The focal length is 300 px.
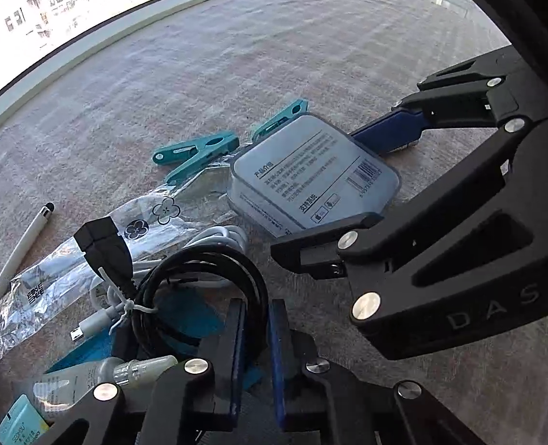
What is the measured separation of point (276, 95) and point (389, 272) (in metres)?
0.203

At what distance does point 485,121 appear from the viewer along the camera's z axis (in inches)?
3.81

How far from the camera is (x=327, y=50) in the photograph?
0.955 ft

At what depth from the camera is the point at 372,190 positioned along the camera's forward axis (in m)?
0.133

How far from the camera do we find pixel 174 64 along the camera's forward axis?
0.263 metres

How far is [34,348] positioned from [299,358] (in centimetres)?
15.1

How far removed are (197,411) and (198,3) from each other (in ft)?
1.744

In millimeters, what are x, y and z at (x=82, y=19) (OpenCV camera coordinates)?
(-252, -279, 265)

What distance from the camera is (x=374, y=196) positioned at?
131 millimetres

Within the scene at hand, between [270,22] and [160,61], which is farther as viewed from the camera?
[270,22]

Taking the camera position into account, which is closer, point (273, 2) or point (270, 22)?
point (270, 22)

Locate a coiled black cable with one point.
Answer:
(186, 289)

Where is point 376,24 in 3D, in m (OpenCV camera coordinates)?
(0.164, -0.307, 0.365)

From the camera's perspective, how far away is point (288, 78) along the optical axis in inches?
9.83

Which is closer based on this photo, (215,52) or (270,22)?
(215,52)

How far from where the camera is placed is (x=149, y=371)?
0.093 metres

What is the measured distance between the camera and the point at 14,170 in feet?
0.602

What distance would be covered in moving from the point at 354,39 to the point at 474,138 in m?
0.199
